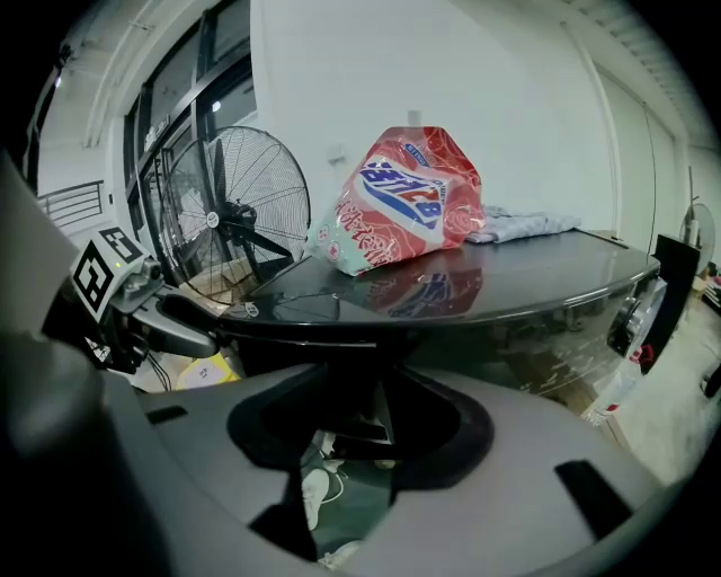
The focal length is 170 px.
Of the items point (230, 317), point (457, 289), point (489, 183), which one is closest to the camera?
point (457, 289)

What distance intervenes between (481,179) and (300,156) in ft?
2.967

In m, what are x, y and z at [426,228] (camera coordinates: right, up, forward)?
(0.082, 0.068, 0.195)

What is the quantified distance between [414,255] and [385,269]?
0.040 m

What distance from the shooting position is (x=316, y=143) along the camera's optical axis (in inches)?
26.87

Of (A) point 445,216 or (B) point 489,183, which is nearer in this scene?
(A) point 445,216

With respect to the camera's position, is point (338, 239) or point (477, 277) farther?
point (338, 239)

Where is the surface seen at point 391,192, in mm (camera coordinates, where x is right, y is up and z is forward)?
(39, 114, 194)

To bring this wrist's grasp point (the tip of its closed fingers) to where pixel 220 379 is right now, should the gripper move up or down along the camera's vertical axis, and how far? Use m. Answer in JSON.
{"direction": "down", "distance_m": 0.264}

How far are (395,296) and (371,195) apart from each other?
0.142 meters

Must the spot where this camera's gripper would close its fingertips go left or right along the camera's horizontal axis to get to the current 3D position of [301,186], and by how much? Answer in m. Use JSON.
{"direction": "left", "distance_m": 0.211}

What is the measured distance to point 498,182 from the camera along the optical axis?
24.36 inches

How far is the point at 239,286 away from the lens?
0.993 m

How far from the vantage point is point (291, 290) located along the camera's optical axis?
16.6 centimetres

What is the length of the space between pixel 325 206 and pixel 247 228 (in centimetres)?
39.4

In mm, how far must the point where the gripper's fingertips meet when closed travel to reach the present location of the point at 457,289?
93

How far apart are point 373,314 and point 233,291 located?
1.166 m

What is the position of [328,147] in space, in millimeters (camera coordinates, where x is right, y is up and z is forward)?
(-152, 664, 685)

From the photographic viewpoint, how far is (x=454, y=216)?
0.703ft

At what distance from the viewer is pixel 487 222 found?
23.4cm

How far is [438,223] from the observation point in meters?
0.207

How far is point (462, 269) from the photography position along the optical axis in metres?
0.134

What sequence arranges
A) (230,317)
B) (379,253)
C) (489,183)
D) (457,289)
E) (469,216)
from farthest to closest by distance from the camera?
(489,183), (469,216), (379,253), (230,317), (457,289)

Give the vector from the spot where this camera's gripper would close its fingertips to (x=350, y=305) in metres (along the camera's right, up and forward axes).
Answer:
(0.000, 0.037, 0.017)

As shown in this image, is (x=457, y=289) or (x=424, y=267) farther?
(x=424, y=267)

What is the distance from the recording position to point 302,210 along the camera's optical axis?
1.966 feet

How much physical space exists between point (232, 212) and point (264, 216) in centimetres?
13.6
